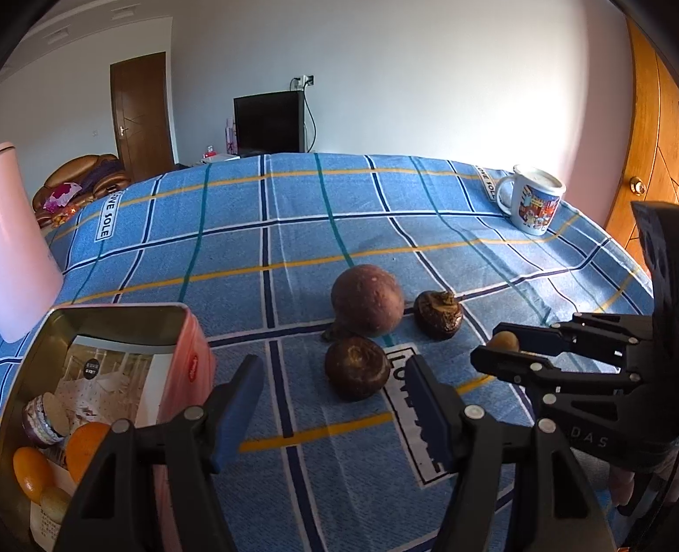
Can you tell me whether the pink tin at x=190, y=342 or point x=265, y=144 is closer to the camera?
pink tin at x=190, y=342
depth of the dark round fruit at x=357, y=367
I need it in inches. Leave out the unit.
5.5
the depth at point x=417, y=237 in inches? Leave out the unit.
11.7
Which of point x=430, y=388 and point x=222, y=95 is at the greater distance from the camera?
point x=222, y=95
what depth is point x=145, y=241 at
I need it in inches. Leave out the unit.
10.3
